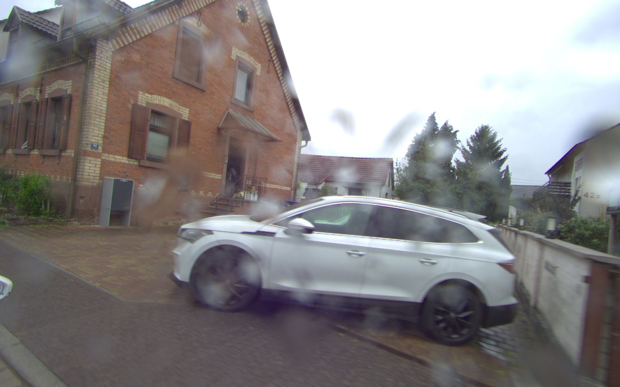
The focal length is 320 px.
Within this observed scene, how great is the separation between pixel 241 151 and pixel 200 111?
504 cm

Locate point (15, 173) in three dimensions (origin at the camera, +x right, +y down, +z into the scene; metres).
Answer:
(-10.10, -0.93, 10.88)

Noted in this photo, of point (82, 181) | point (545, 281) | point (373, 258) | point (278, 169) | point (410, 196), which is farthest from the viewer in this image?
point (410, 196)

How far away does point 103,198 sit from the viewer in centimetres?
860

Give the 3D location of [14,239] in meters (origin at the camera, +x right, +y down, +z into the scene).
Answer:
(-5.74, 0.69, 6.17)

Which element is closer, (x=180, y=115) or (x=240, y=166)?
(x=180, y=115)

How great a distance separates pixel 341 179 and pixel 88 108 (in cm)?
2572

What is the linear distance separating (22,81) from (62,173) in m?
4.58

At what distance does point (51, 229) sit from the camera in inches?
295

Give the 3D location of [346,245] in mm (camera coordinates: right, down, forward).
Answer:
(422, 496, 3812)

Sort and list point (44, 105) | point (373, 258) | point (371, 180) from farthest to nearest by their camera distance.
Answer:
point (371, 180), point (44, 105), point (373, 258)

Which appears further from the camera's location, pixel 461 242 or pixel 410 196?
pixel 410 196

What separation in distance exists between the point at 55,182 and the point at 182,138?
376 centimetres

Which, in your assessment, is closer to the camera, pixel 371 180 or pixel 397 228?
pixel 397 228

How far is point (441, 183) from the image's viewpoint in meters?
26.0

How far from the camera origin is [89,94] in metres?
8.34

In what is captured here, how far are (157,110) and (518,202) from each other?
2037 inches

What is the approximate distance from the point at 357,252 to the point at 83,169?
803 cm

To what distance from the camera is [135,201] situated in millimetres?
9559

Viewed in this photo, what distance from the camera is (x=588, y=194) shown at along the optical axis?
62.0 ft

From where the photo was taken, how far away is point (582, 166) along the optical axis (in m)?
20.3

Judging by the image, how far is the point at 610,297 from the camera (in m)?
2.70

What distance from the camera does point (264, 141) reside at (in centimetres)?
1374
